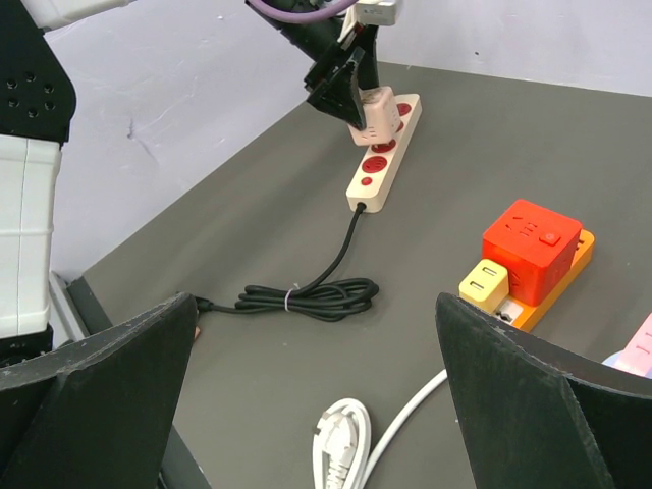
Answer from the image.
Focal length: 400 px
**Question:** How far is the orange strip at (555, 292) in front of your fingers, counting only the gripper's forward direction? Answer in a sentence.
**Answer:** The fingertips would draw even with the orange strip at (555, 292) after a forward move of 0.123 m.

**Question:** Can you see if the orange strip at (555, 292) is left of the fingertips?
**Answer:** nope

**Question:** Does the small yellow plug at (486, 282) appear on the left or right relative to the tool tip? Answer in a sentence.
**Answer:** Relative to the gripper, the small yellow plug at (486, 282) is on the right.

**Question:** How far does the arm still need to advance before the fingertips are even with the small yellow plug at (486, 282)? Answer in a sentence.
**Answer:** The approach depth from the fingertips to the small yellow plug at (486, 282) is about 0.113 m.

